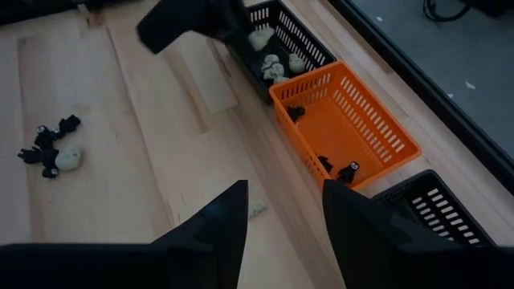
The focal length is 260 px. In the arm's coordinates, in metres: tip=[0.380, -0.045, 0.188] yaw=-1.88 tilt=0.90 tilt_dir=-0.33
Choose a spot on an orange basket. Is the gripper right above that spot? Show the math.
Orange basket: pixel (347, 131)
Spot straight below the gripper: (264, 258)
Error right in the picture ≈ 0.113 m
Error up in the picture ≈ 0.161 m
Picture right, in the arm's axes = (cos(yaw), sin(yaw)) = (cos(-1.88), sin(-1.88)) = (-0.304, -0.953)
Picture up, in the arm's axes = (-sin(yaw), cos(yaw)) = (0.953, -0.304)
Move = error right · picture right + error up · picture up = 0.113 · (-0.304, -0.953) + 0.161 · (0.953, -0.304) = (0.119, -0.157) m
Target = tip + move = (0.380, -0.045) + (0.119, -0.157) = (0.499, -0.202) m
Distance to move = √(0.119² + (-0.157)²) = 0.197 m
Lined up (within 0.02 m)? 0.197 ≥ 0.02, so no
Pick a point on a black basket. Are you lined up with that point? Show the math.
Black basket: pixel (420, 197)
Spot straight below the gripper: (264, 258)
Error right in the picture ≈ 0.176 m
Error up in the picture ≈ 0.060 m
Picture right, in the arm's axes = (cos(yaw), sin(yaw)) = (cos(-1.88), sin(-1.88)) = (-0.304, -0.953)
Picture up, in the arm's axes = (-sin(yaw), cos(yaw)) = (0.953, -0.304)
Move = error right · picture right + error up · picture up = 0.176 · (-0.304, -0.953) + 0.060 · (0.953, -0.304) = (0.004, -0.186) m
Target = tip + move = (0.380, -0.045) + (0.004, -0.186) = (0.384, -0.231) m
Distance to move = √(0.004² + (-0.186)²) = 0.186 m
Lined up (within 0.02 m)? 0.186 ≥ 0.02, so no
